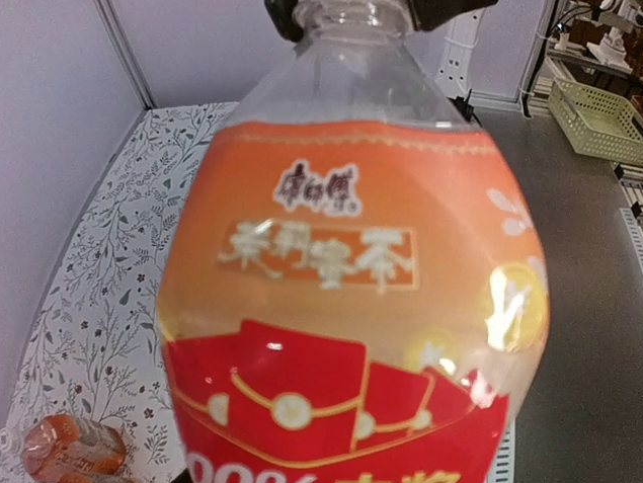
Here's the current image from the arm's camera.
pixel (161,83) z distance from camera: 828 mm.
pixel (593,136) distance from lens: 573 mm.
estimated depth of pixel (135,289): 539 mm.
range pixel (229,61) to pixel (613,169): 976 mm.
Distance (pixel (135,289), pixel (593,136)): 977 mm.
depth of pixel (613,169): 602 mm.
